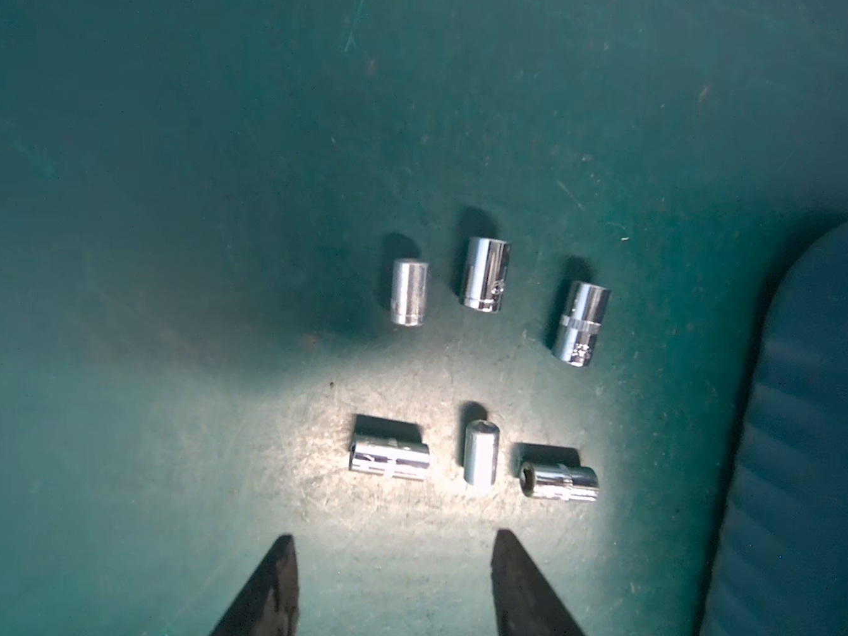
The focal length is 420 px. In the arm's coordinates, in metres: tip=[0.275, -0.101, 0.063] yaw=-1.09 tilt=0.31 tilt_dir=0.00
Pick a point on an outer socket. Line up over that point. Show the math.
Outer socket: pixel (488, 257)
Where the gripper would land: (376, 411)
Error right in the picture ≈ 0.033 m
Error up in the picture ≈ 0.050 m
Picture right, in the arm's axes = (cos(yaw), sin(yaw)) = (cos(-1.09), sin(-1.09)) = (0.462, -0.887)
Picture up, in the arm's axes = (-sin(yaw), cos(yaw)) = (0.887, 0.462)
Move = error right × picture right + error up × picture up = 0.033 × (0.462, -0.887) + 0.050 × (0.887, 0.462) = (0.060, -0.006) m
Target = tip + move = (0.275, -0.101) + (0.060, -0.006) = (0.335, -0.107) m
Length of the move = √(0.060² + (-0.006)²) = 0.060 m
Already lined up (within 0.02 m)? 0.060 ≥ 0.02, so no
